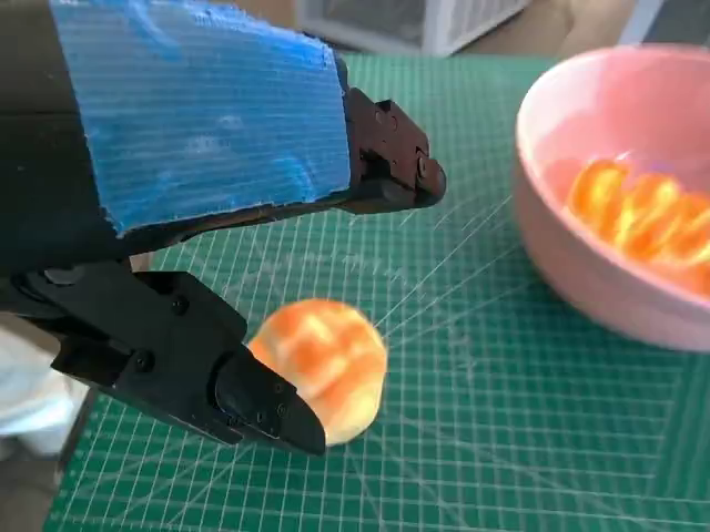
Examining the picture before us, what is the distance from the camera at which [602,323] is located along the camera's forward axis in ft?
0.72

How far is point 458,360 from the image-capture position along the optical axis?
25.5 centimetres

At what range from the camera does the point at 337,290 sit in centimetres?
28.4

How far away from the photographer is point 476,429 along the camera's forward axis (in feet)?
0.76

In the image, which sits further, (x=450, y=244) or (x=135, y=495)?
(x=450, y=244)

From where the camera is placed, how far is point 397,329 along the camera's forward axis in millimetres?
267

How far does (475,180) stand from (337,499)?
24.4 centimetres

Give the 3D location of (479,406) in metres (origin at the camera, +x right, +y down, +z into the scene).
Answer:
(0.070, 0.076, 0.240)

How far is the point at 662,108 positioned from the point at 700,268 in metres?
0.12

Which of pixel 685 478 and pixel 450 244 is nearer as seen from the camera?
pixel 685 478

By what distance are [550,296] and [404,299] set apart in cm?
9.4

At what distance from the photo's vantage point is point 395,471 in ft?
0.73

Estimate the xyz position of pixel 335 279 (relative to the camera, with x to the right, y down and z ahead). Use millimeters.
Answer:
(-12, 7, 289)

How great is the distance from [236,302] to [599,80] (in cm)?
26.6

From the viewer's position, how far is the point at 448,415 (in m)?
0.24

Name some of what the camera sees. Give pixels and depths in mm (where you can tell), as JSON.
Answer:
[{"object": "round bun", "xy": [323, 360]}, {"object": "bowl", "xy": [577, 255], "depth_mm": 192}]

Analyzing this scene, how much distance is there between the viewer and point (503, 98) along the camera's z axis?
1.305ft

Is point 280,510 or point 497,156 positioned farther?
point 497,156
